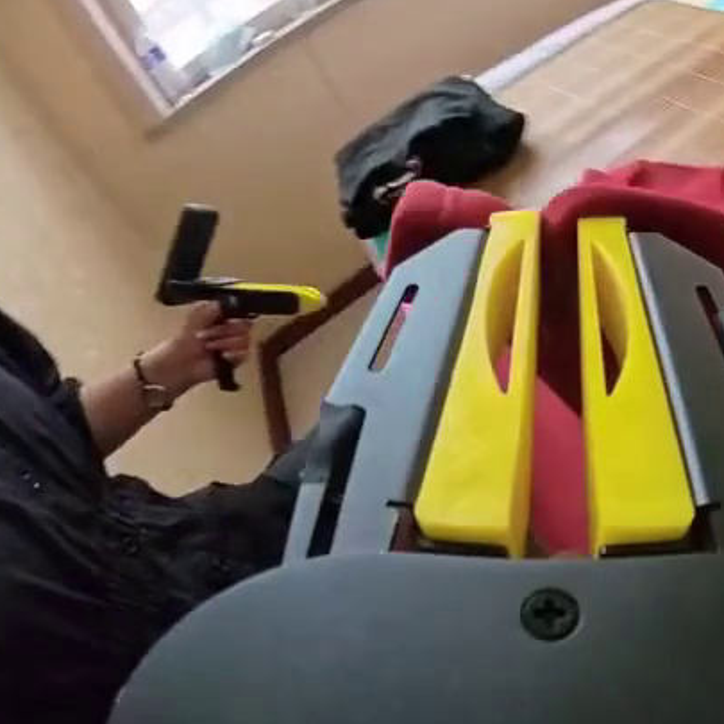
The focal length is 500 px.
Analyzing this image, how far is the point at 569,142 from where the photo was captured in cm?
75.3

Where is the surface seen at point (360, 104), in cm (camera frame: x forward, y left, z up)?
(144.2, 4.4, 77.7)

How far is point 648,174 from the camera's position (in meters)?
0.599

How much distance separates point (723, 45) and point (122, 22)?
1640mm

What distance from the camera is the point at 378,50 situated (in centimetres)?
133.6

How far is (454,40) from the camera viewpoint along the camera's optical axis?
1321mm

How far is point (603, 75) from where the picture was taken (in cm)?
80.2

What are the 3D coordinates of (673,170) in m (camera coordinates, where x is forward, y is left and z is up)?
(0.573, -0.431, 0.262)

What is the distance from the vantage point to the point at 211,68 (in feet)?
4.640

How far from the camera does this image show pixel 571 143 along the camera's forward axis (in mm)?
751

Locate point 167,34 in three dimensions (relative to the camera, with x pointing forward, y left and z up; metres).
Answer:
(1.340, 0.684, 0.923)

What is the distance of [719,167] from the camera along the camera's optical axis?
1.706 ft

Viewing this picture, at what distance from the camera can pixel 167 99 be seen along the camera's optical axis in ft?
4.615
